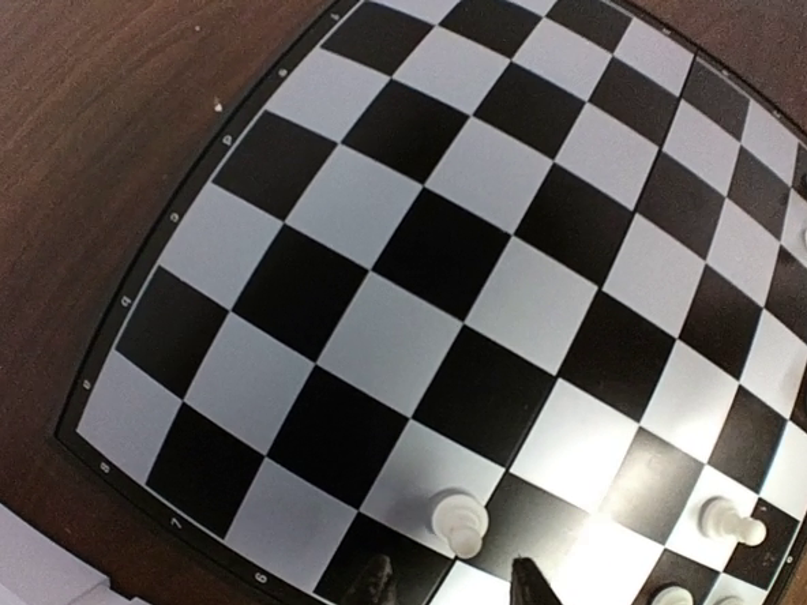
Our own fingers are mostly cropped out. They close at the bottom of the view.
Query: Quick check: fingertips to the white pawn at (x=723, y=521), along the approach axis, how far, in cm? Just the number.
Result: 2.9
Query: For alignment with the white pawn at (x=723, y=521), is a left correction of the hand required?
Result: no
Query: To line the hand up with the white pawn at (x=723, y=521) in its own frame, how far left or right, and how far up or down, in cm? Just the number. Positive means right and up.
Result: (9.1, -2.2)
